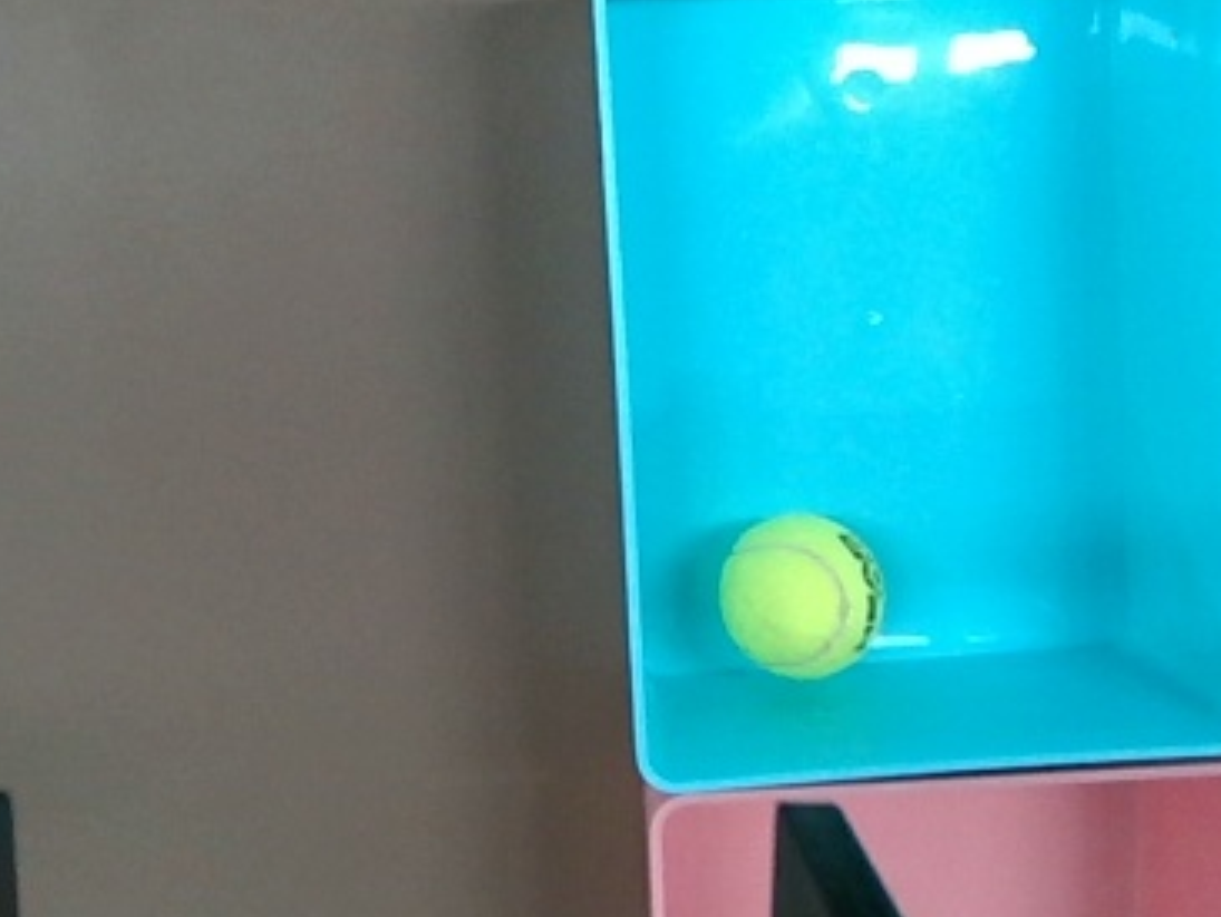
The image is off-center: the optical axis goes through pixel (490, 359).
Query: Determine the vector, in centimeters, from the camera's origin to the tennis ball, with components along x right, y up, z backward.
Result: 12.4, -9.2, -51.2
